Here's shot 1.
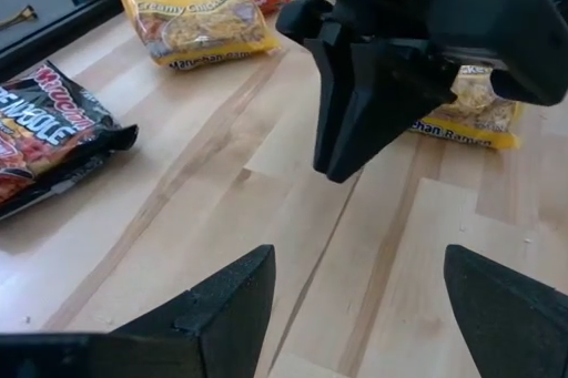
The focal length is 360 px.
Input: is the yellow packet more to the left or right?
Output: left
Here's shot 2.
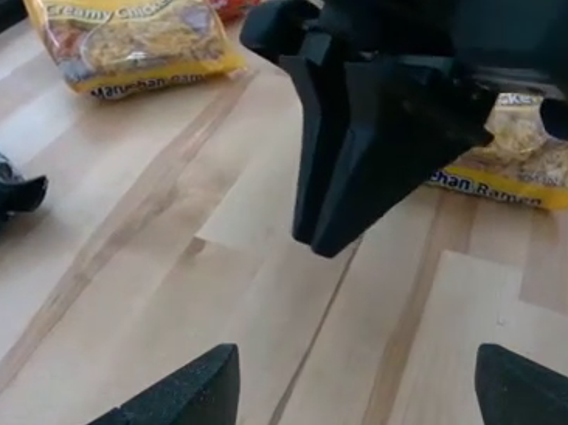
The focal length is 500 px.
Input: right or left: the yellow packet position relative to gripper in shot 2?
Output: left
